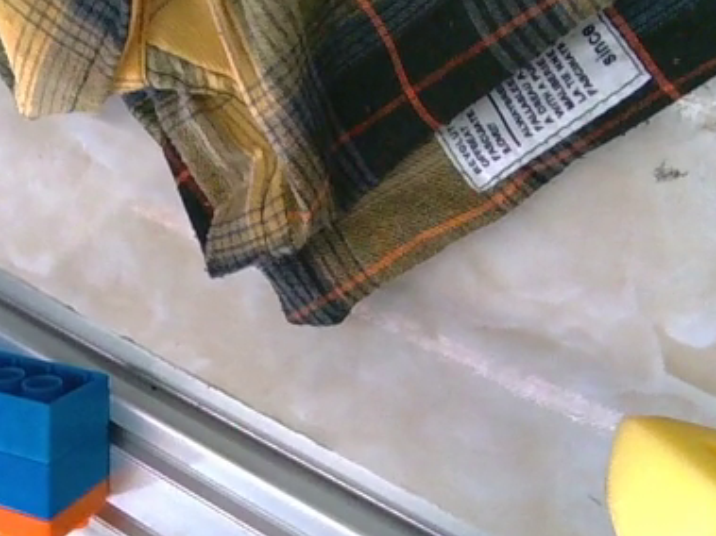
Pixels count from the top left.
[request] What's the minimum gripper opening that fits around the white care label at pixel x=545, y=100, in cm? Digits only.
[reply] 2.0
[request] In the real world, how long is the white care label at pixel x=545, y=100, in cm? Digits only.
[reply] 4.8
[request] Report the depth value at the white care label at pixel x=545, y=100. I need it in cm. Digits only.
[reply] 17.9
